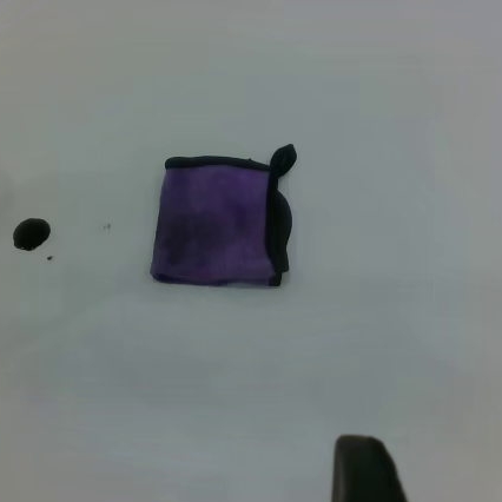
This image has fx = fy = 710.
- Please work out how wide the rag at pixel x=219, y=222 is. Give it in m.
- Looks like 0.111 metres.
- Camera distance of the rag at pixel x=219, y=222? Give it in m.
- About 0.586 metres from the camera.
